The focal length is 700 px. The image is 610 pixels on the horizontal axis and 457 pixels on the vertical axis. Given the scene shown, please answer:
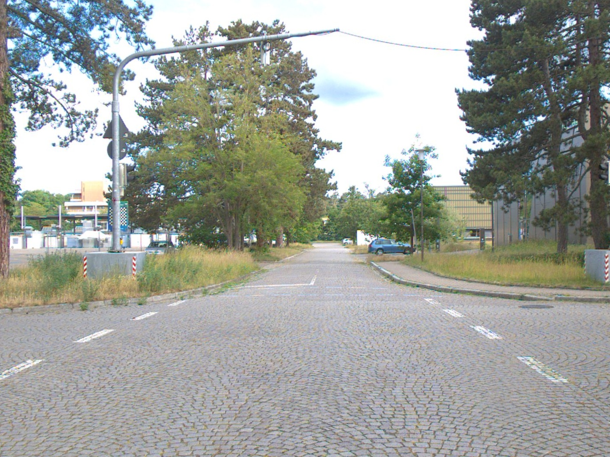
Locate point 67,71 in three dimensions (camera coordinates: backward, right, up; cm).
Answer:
(-2267, -763, 480)

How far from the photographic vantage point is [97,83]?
73.3ft

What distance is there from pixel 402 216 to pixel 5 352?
35637 mm

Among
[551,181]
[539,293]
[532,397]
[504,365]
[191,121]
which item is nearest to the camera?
[532,397]

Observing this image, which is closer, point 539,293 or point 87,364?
point 87,364

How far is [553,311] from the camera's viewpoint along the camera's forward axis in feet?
45.7

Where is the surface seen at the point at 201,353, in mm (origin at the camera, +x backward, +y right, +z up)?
(-9283, -1362, -1576)

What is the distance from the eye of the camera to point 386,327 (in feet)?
38.2

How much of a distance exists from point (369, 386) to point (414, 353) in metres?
2.07

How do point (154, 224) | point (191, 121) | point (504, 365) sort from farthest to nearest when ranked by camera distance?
point (154, 224) > point (191, 121) > point (504, 365)

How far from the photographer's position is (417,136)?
46.6 m

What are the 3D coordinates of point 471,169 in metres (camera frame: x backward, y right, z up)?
(-34.86, 8.31, 2.82)

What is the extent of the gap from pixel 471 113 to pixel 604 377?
29.8 m

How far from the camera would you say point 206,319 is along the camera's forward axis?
13.4m

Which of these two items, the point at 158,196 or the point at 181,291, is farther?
the point at 158,196

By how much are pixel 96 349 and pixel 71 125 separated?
57.1 ft

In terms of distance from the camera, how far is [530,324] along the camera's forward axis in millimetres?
11784

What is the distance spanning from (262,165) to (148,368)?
1590 inches

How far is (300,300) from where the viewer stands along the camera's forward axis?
17.0 meters

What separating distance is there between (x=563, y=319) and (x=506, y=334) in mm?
2358

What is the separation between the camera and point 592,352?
9051 millimetres

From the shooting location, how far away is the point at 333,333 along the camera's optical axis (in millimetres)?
11010

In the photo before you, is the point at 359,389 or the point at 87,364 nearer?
the point at 359,389
